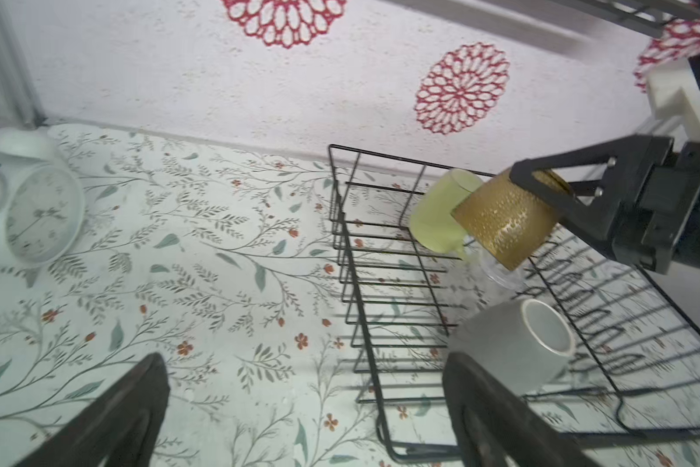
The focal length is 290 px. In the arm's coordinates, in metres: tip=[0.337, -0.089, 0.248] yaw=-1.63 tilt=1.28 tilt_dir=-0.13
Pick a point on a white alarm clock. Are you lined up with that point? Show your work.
White alarm clock: pixel (0, 203)
Going straight down, the gripper lands at: (249, 466)
Offset right in the image ≈ -0.239 m
Offset up in the image ≈ 0.142 m
Image right, in the arm's axes = (cos(yaw), sin(yaw)) = (cos(-1.63), sin(-1.63)) = (-0.059, -0.998)
Image up, in the arm's axes = (-sin(yaw), cos(yaw)) = (0.998, -0.059)
Move = offset right × image right + offset up × image up = -0.239 × (-0.059, -0.998) + 0.142 × (0.998, -0.059) = (0.156, 0.230) m
Target = tip + move = (0.337, -0.089) + (0.156, 0.230) = (0.493, 0.141) m
Distance to move = √(0.156² + 0.230²) = 0.278 m
Lined up (within 0.02 m)? 0.278 ≥ 0.02, so no
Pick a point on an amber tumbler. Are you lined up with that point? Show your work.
Amber tumbler: pixel (508, 219)
Going straight down, the gripper lands at: (249, 466)
Offset right in the image ≈ 0.171 m
Offset up in the image ≈ 0.127 m
Image right, in the arm's axes = (cos(yaw), sin(yaw)) = (cos(-1.63), sin(-1.63)) = (-0.059, -0.998)
Image up, in the arm's axes = (-sin(yaw), cos(yaw)) = (0.998, -0.059)
Move = offset right × image right + offset up × image up = 0.171 × (-0.059, -0.998) + 0.127 × (0.998, -0.059) = (0.117, -0.178) m
Target = tip + move = (0.337, -0.089) + (0.117, -0.178) = (0.454, -0.267) m
Distance to move = √(0.117² + (-0.178)²) = 0.213 m
Lined up (within 0.02 m)? 0.213 ≥ 0.02, so no
